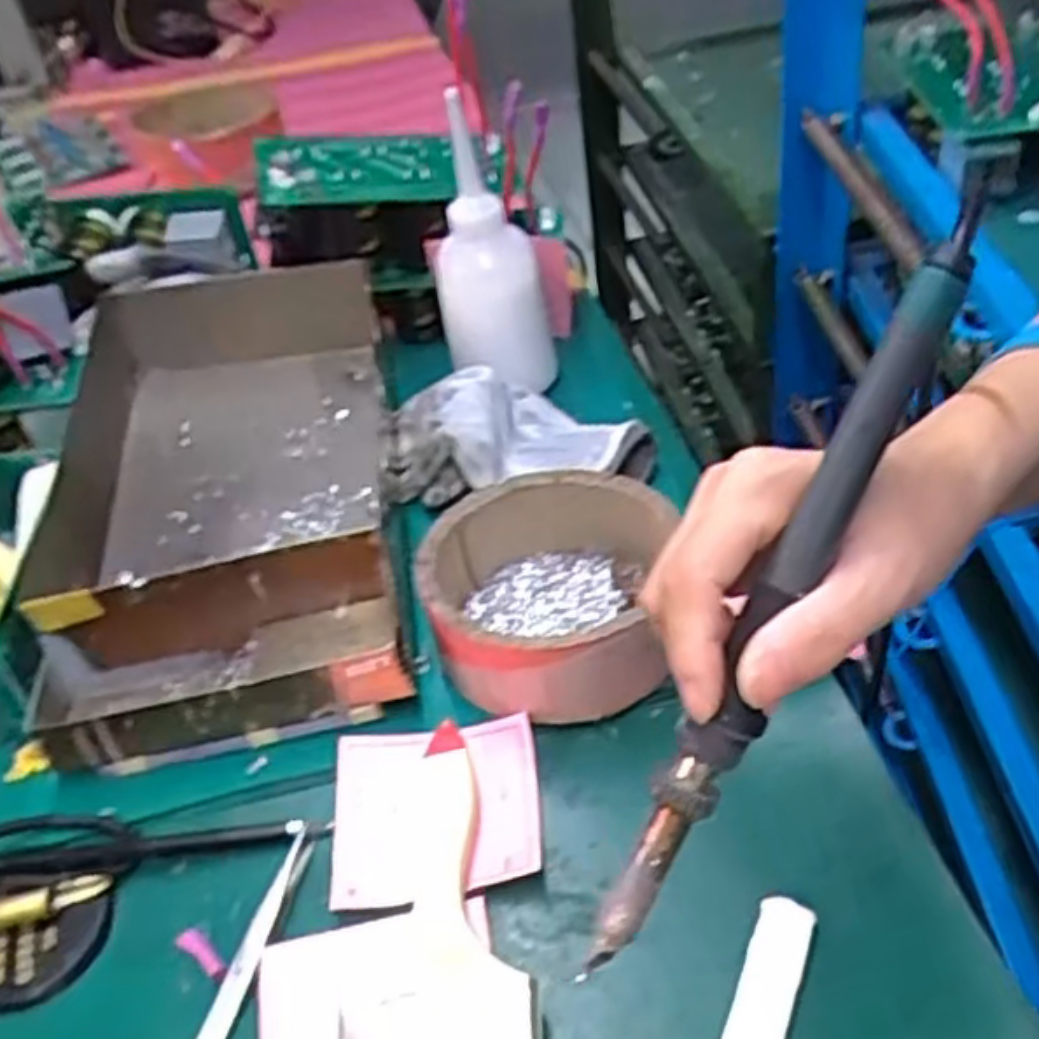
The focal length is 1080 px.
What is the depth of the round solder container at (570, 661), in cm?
51.4
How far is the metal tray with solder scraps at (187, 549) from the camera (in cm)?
57.9
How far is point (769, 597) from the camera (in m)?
0.269
